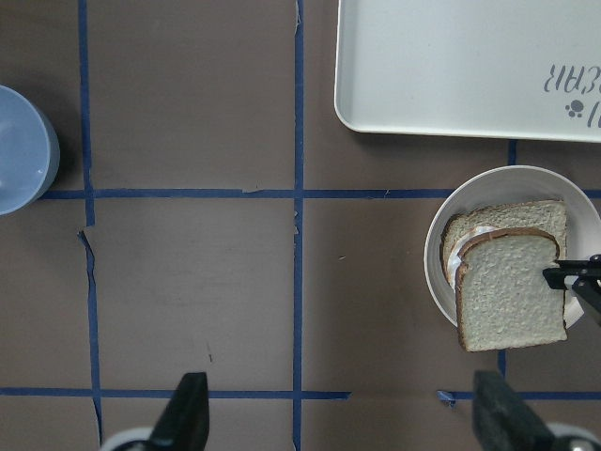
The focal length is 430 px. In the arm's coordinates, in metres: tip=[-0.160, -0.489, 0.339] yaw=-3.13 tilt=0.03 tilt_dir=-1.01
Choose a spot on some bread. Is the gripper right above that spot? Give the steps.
Bread: pixel (508, 305)
Spot straight below the gripper: (318, 252)
Offset right in the picture ≈ 0.200 m
Offset up in the picture ≈ -0.051 m
Picture right, in the arm's axes = (cos(yaw), sin(yaw)) = (cos(-3.13), sin(-3.13)) = (-1.000, -0.012)
Picture up, in the arm's axes = (-sin(yaw), cos(yaw)) = (0.012, -1.000)
Move = offset right * picture right + offset up * picture up = 0.200 * (-1.000, -0.012) + (-0.051) * (0.012, -1.000) = (-0.201, 0.049) m
New position = tip + move = (-0.160, -0.489) + (-0.201, 0.049) = (-0.361, -0.440) m
Length of the move = sqrt((-0.201)^2 + 0.049^2) = 0.207 m
Lined up (within 0.02 m)? 0.207 >= 0.02, so no
